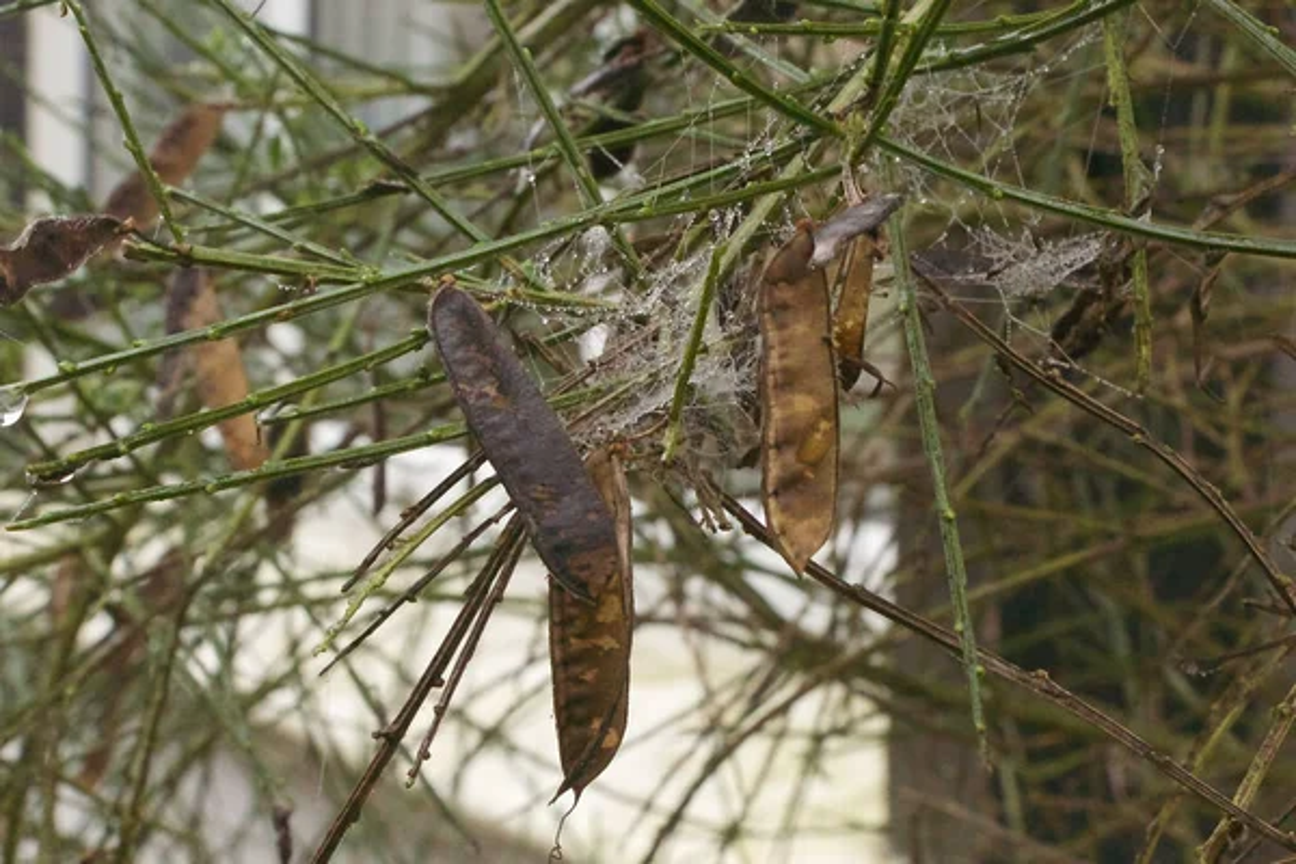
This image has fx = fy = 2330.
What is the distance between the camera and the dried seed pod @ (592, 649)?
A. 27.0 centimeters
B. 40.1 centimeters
A
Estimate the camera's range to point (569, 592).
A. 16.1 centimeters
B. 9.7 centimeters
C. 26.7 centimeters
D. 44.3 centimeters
C
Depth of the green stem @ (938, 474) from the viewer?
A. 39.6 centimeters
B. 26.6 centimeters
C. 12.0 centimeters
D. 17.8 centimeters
B
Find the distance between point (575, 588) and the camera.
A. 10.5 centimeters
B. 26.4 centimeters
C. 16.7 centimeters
B
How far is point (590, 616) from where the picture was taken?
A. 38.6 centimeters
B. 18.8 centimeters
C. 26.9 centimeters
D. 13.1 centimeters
C
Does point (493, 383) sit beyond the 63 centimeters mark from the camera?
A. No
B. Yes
A
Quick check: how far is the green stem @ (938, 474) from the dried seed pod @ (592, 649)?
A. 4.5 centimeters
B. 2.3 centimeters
A
